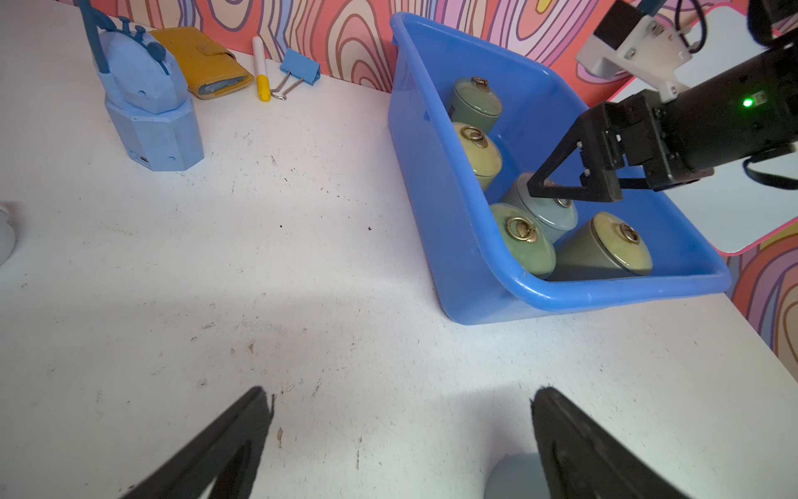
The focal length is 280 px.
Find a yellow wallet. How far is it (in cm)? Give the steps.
Pixel: (214, 75)
Edge pixels: (170, 28), (229, 92)
Apparent size = sqrt((229 - 170)**2 + (92 - 28)**2) = 87 px
True size ~ 10.5 cm
Depth = focal length * true size / apparent size = 280 * 10.5 / 87 = 33.8 cm
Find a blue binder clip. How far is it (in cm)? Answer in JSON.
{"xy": [297, 66], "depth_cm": 41.8}
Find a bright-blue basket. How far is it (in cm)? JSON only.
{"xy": [486, 286], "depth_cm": 21.4}
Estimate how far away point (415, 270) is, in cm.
30.6
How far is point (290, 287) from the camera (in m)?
0.249
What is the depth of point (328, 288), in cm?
26.0
